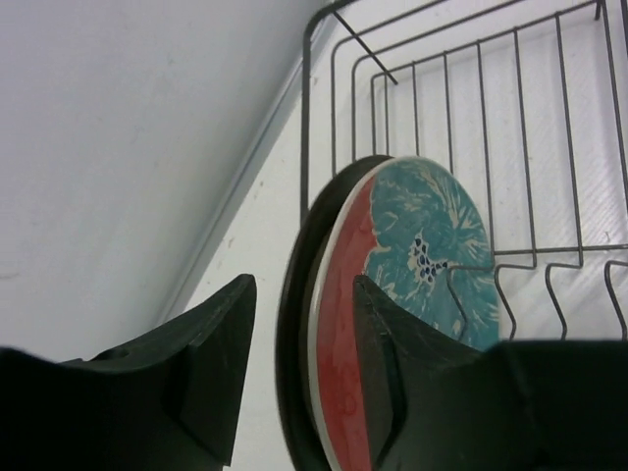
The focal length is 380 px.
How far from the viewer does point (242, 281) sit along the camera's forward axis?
0.135 meters

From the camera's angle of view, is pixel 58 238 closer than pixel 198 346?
No

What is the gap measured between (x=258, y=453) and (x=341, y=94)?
1.414 feet

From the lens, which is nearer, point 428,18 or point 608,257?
point 608,257

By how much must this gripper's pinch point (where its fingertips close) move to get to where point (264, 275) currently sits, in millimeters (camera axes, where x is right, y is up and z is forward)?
(-59, -26, 328)

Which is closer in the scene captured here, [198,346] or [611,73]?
[198,346]

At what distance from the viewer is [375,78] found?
413 millimetres

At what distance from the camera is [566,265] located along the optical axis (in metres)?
0.293

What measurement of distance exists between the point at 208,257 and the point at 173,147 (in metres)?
0.157

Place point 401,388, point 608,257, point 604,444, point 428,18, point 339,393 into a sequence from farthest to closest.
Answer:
point 428,18
point 608,257
point 339,393
point 401,388
point 604,444

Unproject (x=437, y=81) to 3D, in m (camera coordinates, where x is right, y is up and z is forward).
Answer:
(0.118, 0.156, 0.373)

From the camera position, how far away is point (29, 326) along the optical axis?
0.499 m

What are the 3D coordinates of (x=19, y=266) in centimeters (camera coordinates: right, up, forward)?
(-35.3, -3.0, 44.9)

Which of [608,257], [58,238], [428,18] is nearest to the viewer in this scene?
[608,257]

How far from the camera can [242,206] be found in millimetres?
514

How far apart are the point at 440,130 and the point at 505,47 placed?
0.289 ft

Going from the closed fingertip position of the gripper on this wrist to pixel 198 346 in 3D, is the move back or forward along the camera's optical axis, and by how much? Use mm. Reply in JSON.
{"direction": "back", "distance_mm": 69}

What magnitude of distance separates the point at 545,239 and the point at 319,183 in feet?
0.777

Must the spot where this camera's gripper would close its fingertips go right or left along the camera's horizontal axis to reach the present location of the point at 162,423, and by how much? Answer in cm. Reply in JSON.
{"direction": "left", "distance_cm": 2.0}

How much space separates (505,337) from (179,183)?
0.432 meters

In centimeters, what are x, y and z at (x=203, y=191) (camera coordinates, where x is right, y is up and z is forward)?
(-16.3, 7.1, 55.4)

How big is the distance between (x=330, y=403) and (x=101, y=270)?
0.476 m

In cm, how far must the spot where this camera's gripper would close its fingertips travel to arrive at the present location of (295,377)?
4.2

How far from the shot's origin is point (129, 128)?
44.1 centimetres

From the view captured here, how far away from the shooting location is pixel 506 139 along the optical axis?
33.1 cm

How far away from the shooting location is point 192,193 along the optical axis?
544 millimetres

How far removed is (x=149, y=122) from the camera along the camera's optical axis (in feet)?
1.483
